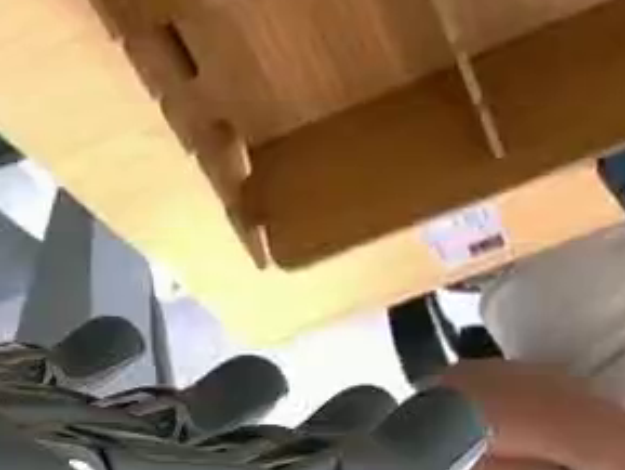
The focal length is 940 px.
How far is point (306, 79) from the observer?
0.369 metres

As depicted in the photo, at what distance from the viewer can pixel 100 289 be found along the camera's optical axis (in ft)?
4.865

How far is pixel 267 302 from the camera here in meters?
0.675

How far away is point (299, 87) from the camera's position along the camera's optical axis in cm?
37.0

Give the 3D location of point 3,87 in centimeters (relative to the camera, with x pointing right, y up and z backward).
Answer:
(-14.8, 7.0, -43.3)

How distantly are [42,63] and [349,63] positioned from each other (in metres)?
0.154

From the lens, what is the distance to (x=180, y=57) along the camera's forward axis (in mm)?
357

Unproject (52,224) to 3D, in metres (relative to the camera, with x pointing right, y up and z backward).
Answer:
(-0.453, 0.020, -1.602)

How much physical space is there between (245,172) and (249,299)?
0.959 feet

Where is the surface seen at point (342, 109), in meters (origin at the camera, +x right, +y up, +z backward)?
(0.012, 0.051, -0.378)

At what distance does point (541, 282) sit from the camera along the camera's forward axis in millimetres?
907

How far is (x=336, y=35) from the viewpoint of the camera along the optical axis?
14.04 inches

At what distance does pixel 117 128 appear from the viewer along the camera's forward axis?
1.571 feet

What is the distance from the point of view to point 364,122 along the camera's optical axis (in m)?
0.372
